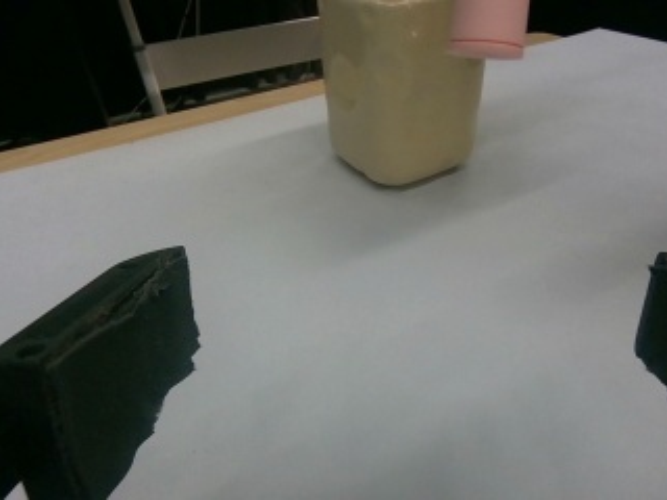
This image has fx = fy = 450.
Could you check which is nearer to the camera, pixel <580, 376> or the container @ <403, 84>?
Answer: Closer: pixel <580, 376>
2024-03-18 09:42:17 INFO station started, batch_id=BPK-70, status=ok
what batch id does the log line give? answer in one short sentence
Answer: the batch id is BPK-70.
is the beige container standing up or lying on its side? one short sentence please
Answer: it's standing upright.
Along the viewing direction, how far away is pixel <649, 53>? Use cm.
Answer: Its depth is about 49.1 centimetres.
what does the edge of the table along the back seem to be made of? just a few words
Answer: light-coloured wood, it seems
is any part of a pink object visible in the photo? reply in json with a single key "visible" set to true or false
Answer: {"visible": true}
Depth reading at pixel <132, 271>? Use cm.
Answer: 7.8 centimetres, roughly.
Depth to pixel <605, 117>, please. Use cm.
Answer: Roughly 36.5 centimetres.
